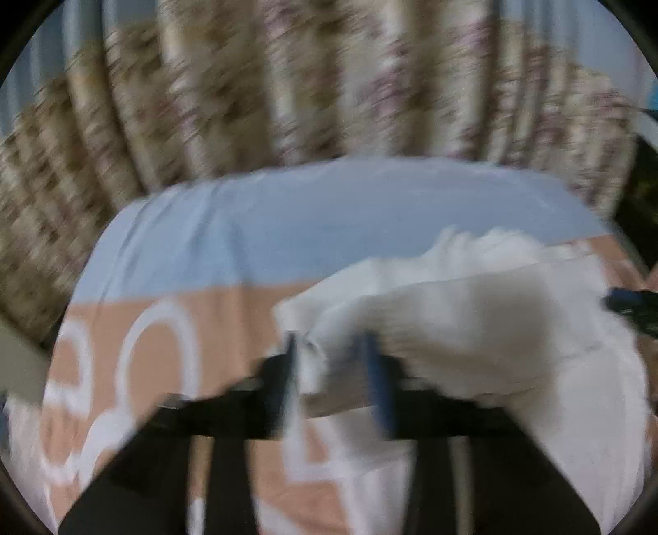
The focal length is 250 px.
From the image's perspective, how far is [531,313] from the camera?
18.8cm

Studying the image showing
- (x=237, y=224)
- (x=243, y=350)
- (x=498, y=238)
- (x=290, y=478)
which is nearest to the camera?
(x=290, y=478)

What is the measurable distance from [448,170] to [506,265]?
0.239 meters

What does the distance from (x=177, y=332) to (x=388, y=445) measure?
205mm

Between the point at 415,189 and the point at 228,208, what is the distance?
0.272 m

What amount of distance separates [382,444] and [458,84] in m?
0.692

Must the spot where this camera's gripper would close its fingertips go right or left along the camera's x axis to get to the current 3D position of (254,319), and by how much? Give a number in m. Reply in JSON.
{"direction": "left", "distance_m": 0.066}

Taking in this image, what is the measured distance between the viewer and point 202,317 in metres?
0.216

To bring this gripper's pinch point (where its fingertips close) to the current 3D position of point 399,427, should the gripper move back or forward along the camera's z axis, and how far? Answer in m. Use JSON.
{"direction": "back", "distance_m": 0.065}

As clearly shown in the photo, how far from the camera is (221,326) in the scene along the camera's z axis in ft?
0.691

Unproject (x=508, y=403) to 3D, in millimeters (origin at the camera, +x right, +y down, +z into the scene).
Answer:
(146, 108, 145)

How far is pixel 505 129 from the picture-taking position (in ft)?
1.586

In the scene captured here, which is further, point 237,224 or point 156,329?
point 237,224

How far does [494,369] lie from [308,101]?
595 mm

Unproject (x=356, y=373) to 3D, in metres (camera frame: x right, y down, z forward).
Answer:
(0.020, 0.073, 0.169)

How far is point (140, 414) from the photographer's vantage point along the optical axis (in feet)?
0.489

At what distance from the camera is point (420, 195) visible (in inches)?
13.30

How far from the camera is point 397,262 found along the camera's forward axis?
241mm

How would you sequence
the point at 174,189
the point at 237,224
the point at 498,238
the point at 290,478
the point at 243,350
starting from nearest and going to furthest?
the point at 290,478 → the point at 243,350 → the point at 498,238 → the point at 237,224 → the point at 174,189

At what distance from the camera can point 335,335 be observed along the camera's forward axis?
18.9 centimetres

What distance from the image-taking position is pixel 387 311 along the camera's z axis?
203 mm

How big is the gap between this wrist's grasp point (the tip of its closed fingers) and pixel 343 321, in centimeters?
6.8

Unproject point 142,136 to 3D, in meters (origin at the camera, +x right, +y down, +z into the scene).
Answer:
(-0.438, -0.316, 0.409)

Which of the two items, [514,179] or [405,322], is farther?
[514,179]

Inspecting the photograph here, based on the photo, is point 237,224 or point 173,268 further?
point 237,224

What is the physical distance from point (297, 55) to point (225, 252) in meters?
0.441

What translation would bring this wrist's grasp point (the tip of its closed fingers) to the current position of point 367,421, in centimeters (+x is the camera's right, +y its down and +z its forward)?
(2.7, 6.9, 2.0)
